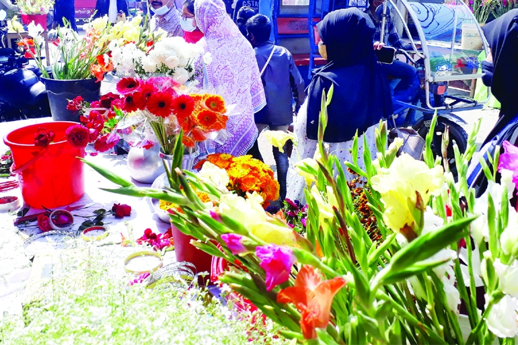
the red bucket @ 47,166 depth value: 2.3 m.
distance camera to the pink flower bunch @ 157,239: 2.2 m.
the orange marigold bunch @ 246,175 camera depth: 2.0 m.
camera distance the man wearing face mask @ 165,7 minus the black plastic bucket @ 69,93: 1.7 m.
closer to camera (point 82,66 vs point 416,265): Point 416,265.
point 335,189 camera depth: 1.4 m.
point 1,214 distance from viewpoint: 2.3 m.
